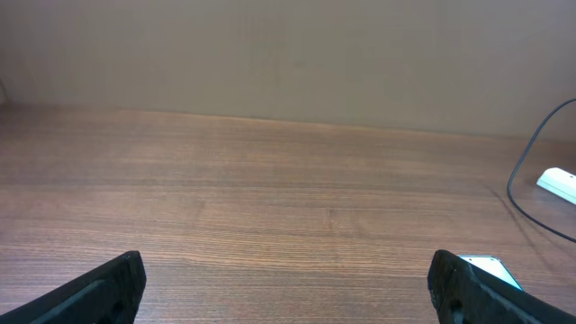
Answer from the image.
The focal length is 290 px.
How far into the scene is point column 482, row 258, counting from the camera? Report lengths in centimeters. Around 33.5 centimeters.
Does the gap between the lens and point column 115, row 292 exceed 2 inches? Yes.
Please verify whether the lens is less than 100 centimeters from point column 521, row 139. Yes.
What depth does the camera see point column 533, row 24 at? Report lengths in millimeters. Around 542 millimeters.
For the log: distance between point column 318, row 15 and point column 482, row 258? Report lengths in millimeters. Around 456 millimeters.
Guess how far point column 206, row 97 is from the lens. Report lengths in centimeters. Around 60.2 centimeters.
